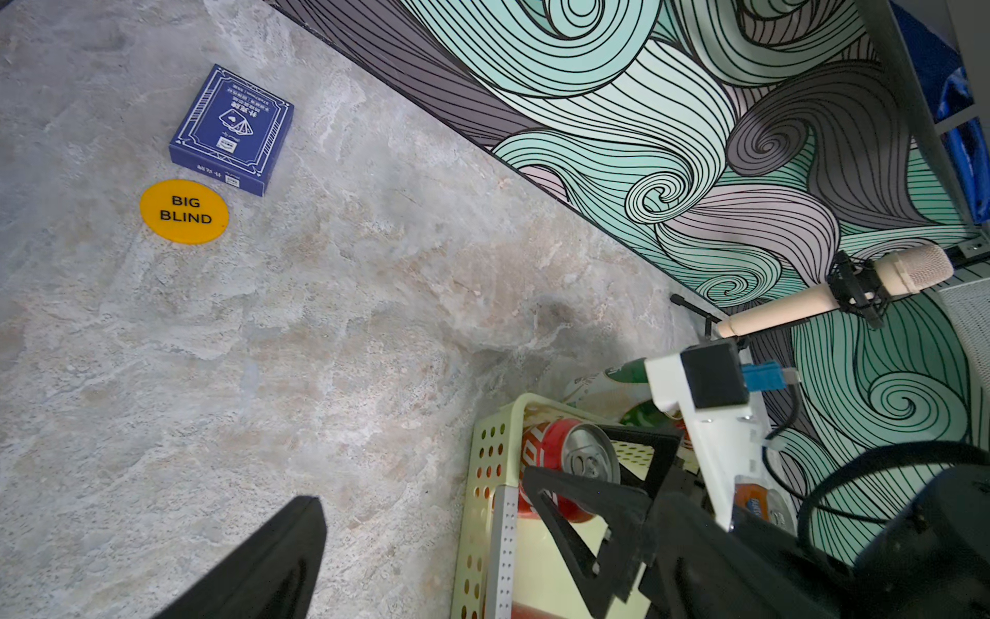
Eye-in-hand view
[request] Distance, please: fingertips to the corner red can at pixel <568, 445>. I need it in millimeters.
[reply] 152 millimeters away.
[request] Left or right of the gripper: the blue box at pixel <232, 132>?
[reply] Confirmed: left.
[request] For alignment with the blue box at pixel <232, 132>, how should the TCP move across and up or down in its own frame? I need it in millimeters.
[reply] The in-plane displacement from the gripper axis to the blue box at pixel <232, 132> amounts to 200 millimeters left and 86 millimeters up.
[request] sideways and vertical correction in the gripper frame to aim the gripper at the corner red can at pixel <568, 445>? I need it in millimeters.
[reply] The gripper should go 54 millimeters right and 91 millimeters down.
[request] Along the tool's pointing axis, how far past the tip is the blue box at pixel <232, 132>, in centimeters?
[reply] Roughly 23.9 centimeters ahead of the tips.
